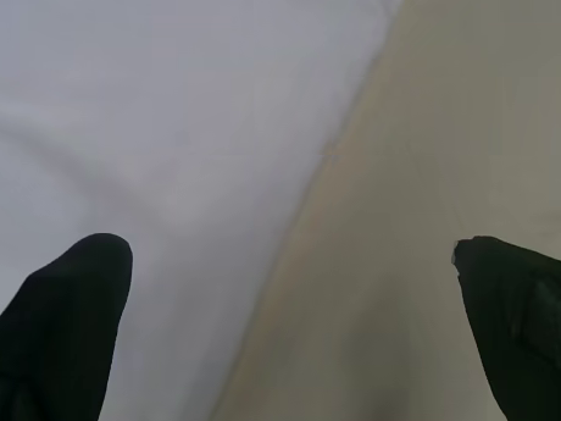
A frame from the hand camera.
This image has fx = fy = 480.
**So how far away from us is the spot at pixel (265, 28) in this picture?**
7.4in.

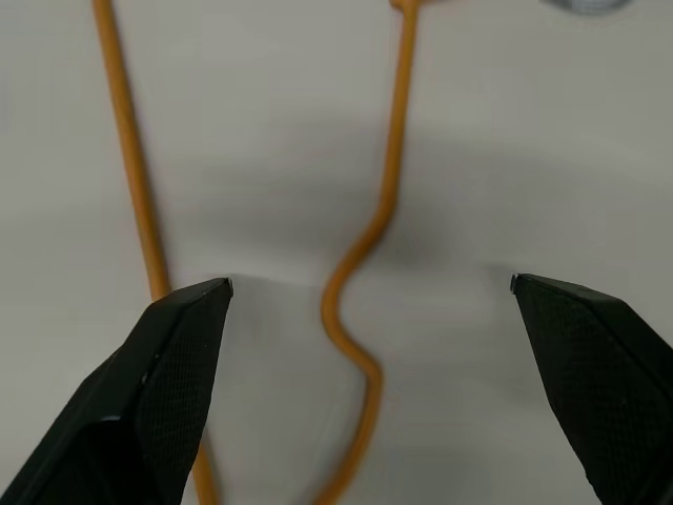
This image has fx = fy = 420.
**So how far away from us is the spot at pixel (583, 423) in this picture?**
2.9in.

